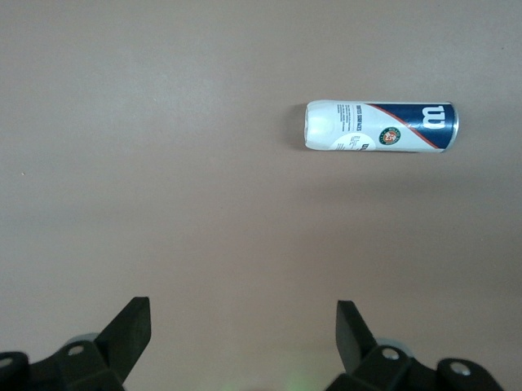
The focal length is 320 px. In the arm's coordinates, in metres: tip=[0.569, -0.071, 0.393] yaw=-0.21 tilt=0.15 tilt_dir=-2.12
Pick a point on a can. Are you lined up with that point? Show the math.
Can: at (338, 125)
Going straight down, the gripper lands at: (269, 181)
Error right in the image ~ 0.102 m
Error up in the image ~ 0.094 m
Image right, in the arm's axes = (cos(yaw), sin(yaw)) = (cos(-0.21), sin(-0.21)) = (0.978, -0.208)
Image up, in the arm's axes = (-sin(yaw), cos(yaw)) = (0.208, 0.978)
Move = error right * image right + error up * image up = 0.102 * (0.978, -0.208) + 0.094 * (0.208, 0.978) = (0.119, 0.071) m
New position = tip + move = (0.569, -0.071) + (0.119, 0.071) = (0.688, 0.000) m
Length of the move = sqrt(0.119**2 + 0.071**2) = 0.139 m
Lined up (within 0.02 m)? 0.139 >= 0.02, so no
